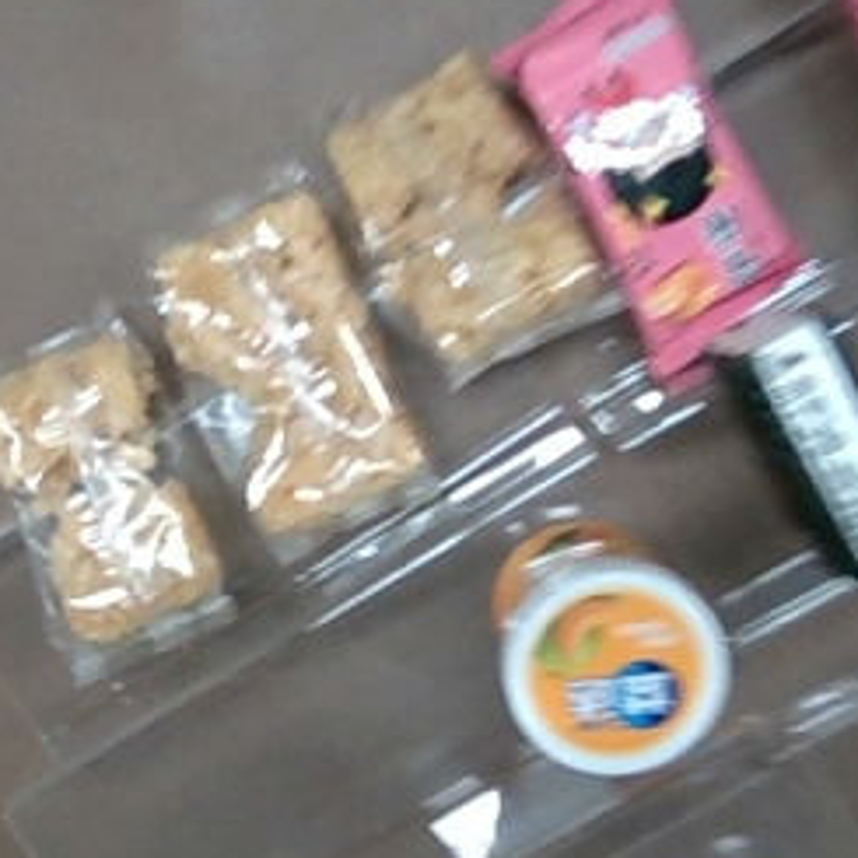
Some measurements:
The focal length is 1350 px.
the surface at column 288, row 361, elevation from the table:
45 millimeters.
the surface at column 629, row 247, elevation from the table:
65 millimeters.
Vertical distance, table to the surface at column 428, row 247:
39 millimeters.
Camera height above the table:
511 millimeters.
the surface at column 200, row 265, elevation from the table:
39 millimeters.
